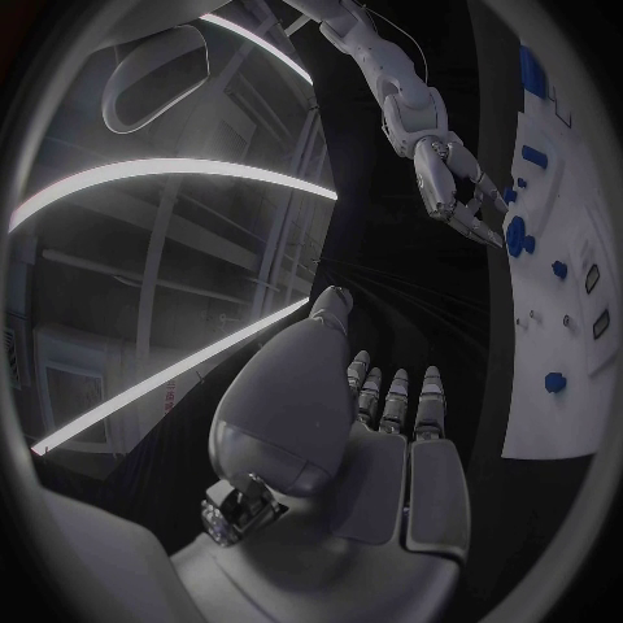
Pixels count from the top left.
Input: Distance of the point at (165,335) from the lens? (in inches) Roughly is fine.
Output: 71 in.
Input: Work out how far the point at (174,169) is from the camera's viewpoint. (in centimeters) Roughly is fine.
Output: 82 cm.
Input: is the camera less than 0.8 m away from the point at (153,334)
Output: No.
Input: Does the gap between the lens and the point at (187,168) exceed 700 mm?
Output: Yes.
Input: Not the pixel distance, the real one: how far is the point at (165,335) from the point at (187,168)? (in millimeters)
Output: 1705 mm.
